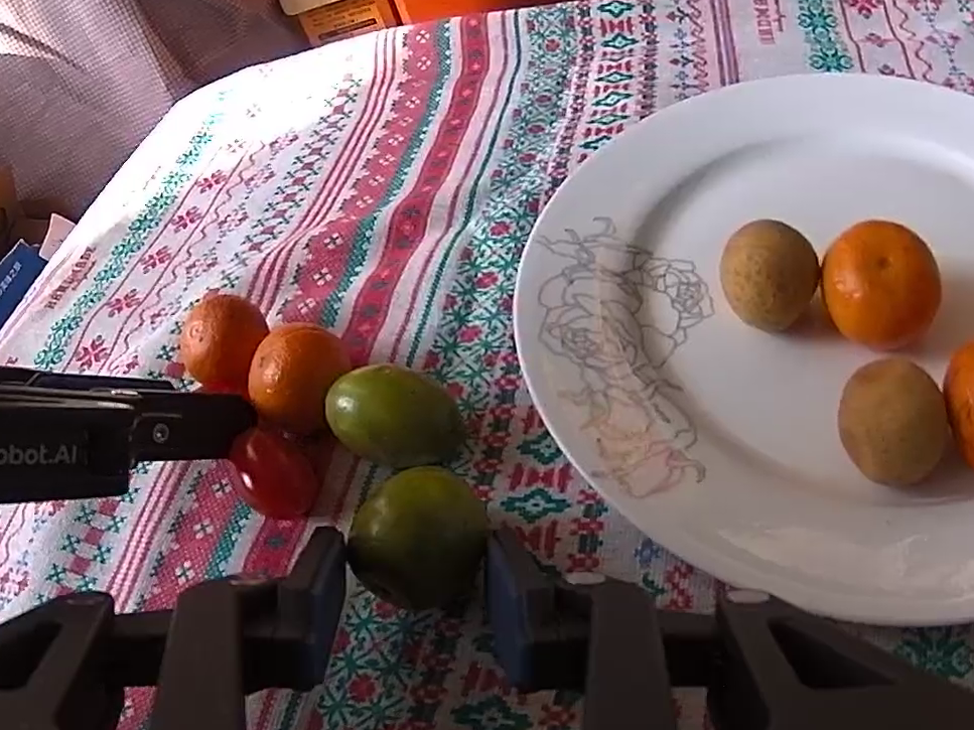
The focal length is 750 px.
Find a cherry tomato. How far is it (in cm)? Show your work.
Pixel: (278, 481)
Edge pixels: (229, 453), (315, 496)
Size in pixels = √((315 − 229)² + (496 − 453)²) = 96 px
Actual size ≈ 2.7 cm
Distance = focal length × actual size / size in pixels = 750 × 2.7 / 96 = 21.1 cm
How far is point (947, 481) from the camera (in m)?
0.135
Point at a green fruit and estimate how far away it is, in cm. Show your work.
Pixel: (418, 536)
Edge pixels: (393, 602), (445, 470)
Size in pixels = √((445 − 393)² + (602 − 470)²) = 142 px
Actual size ≈ 2.8 cm
Distance = focal length × actual size / size in pixels = 750 × 2.8 / 142 = 14.8 cm
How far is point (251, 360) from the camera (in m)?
0.233
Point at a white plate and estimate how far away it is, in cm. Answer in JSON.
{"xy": [703, 422], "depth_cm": 17.1}
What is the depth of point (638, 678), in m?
0.071
